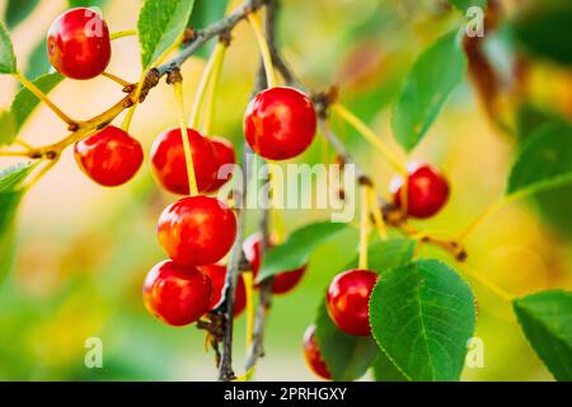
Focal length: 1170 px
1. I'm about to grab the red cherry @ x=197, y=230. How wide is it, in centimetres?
1.8
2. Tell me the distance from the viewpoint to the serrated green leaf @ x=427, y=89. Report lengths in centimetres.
36.6
